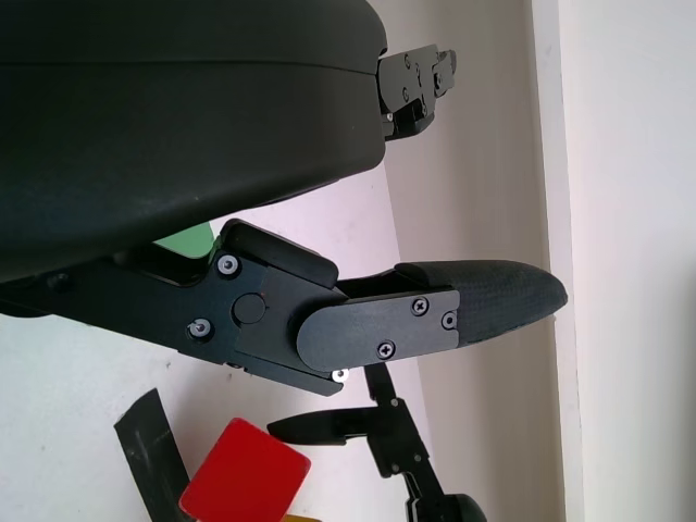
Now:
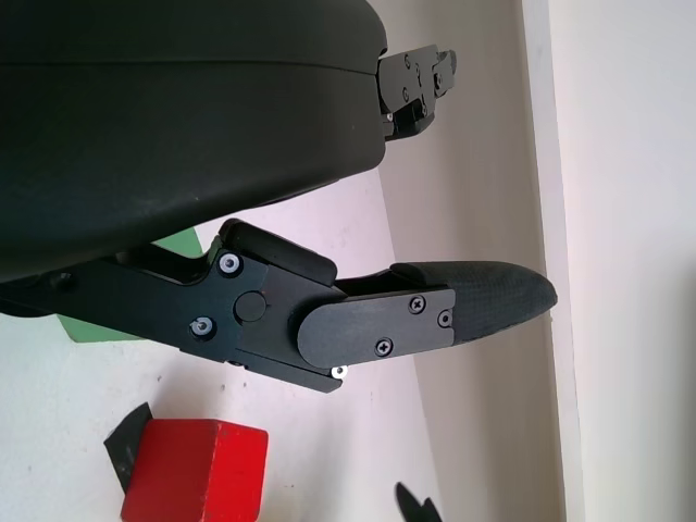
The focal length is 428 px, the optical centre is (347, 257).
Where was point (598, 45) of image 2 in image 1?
[607, 45]
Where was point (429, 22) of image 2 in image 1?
[438, 20]
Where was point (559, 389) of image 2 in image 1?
[561, 389]
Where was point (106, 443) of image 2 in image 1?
[116, 426]
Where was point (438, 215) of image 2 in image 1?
[443, 214]
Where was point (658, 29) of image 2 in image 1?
[667, 31]
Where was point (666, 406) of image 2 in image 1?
[668, 407]
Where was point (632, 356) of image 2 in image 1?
[635, 357]
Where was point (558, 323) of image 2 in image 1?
[561, 324]
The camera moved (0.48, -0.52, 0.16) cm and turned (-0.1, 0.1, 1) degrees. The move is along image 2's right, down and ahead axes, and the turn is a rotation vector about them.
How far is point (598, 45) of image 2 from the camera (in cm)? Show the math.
Same point in image 1: (607, 45)
Lens distortion: small
Corrected for the turn = (607, 45) rotated by (0.1, -0.1, -1) degrees = (602, 40)
Parallax in y = 40 - 45 = -5 px, too small to triangulate
Depth: about 42.4 cm
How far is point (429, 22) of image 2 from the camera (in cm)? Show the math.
Same point in image 1: (438, 20)
Lens distortion: small
Corrected for the turn = (438, 20) rotated by (0.1, -0.1, -1) degrees = (433, 18)
Parallax in x = 433 - 429 = 4 px, too small to triangulate
Depth: about 47.6 cm
